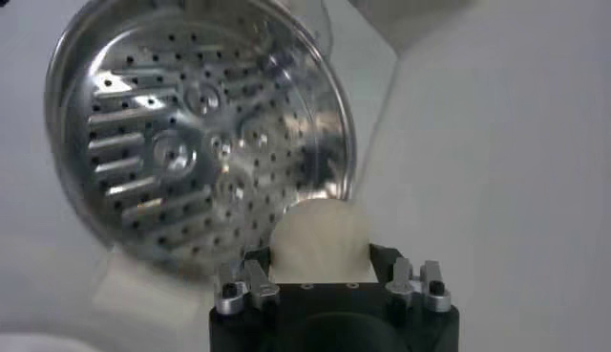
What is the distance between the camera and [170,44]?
1.166 ft

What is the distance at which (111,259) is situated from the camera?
0.409 meters

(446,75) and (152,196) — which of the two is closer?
(152,196)

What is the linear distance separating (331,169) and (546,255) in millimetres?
275

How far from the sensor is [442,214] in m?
0.500

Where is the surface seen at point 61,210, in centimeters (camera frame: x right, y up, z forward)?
(-30.8, -3.6, 38.9)

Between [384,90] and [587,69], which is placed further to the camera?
[384,90]

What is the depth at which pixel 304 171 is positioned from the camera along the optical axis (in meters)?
0.415

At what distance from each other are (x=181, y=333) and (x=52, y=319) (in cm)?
15.3

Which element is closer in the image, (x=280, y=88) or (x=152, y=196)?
(x=152, y=196)

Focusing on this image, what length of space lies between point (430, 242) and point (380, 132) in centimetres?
30.3

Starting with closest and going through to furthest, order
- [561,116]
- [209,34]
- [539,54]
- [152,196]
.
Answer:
[152,196] → [209,34] → [561,116] → [539,54]

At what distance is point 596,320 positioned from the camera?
317 millimetres

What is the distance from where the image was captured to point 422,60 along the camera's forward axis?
2.405 ft

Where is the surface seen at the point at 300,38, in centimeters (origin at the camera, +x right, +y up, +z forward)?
(-0.9, 17.2, 37.7)

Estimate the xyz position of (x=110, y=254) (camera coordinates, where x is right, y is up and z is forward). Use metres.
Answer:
(-0.260, -0.096, 0.410)

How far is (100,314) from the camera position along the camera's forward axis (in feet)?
1.288

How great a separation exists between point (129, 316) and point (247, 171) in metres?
0.249

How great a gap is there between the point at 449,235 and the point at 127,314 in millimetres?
465

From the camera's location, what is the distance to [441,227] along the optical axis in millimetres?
491

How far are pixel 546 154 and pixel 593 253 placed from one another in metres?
0.143

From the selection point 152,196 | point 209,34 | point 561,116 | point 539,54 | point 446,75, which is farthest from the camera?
point 446,75

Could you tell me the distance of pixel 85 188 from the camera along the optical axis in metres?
0.286
